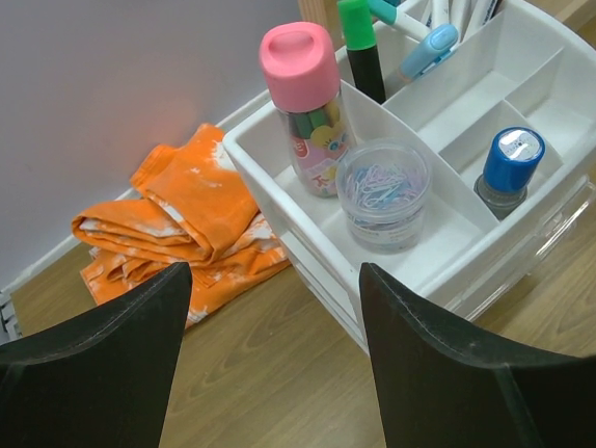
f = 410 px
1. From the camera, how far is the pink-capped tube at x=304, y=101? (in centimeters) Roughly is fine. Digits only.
23
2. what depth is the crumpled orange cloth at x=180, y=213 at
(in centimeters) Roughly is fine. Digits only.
50
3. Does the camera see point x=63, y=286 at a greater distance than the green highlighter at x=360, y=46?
Yes.
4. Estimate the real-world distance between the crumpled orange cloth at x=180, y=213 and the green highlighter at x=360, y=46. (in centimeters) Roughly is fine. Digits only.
31
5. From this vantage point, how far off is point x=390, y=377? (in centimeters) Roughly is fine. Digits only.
11
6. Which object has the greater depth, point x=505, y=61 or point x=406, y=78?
point x=505, y=61
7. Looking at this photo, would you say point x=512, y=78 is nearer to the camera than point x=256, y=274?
Yes.
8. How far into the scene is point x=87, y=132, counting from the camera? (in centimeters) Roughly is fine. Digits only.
57
